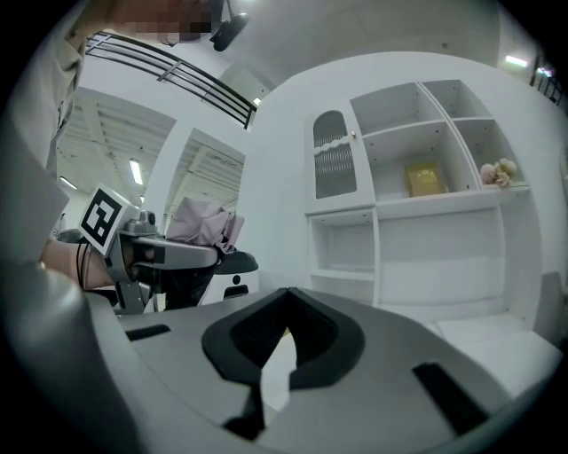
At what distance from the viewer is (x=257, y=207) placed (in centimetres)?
127.0

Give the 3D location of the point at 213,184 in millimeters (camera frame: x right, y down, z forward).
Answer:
(-1772, -976, 2967)

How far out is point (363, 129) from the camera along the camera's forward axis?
2.246 ft

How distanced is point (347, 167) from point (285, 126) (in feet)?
3.747

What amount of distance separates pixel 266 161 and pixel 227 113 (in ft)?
4.479

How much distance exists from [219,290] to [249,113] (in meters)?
2.766

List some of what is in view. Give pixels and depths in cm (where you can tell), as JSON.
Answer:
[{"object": "yellow book", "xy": [424, 176]}, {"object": "umbrella", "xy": [203, 223], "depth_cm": 14.1}]

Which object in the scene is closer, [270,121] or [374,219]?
[374,219]

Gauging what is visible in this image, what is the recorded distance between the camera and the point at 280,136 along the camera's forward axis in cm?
126.5

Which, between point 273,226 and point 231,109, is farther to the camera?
point 231,109

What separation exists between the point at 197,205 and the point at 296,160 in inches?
41.32

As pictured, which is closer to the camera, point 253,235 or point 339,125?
point 339,125

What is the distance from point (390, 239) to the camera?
1.808ft

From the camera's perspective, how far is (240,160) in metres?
1.799

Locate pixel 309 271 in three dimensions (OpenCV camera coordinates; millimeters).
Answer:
(97, 198, 547)

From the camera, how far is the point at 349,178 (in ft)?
1.590

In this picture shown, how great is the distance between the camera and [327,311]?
70 millimetres

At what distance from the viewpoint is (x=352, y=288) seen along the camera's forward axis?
61.4cm
